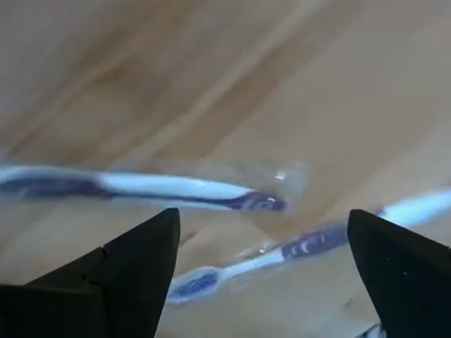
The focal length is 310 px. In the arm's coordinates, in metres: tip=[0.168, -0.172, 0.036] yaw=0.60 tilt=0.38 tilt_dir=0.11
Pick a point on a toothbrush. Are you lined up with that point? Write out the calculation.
Toothbrush: pixel (28, 181)
Where the gripper would land: (231, 177)
Offset right in the image ≈ -0.078 m
Offset up in the image ≈ 0.012 m
Image right, in the arm's axes = (cos(yaw), sin(yaw)) = (cos(0.60), sin(0.60)) = (0.825, 0.565)
Image up, in the arm's axes = (-sin(yaw), cos(yaw)) = (-0.565, 0.825)
Move = offset right × image right + offset up × image up = -0.078 × (0.825, 0.565) + 0.012 × (-0.565, 0.825) = (-0.071, -0.034) m
Target = tip + move = (0.168, -0.172) + (-0.071, -0.034) = (0.097, -0.206) m
Distance to move = √((-0.071)² + (-0.034)²) = 0.079 m
Lined up (within 0.02 m)? 0.079 ≥ 0.02, so no
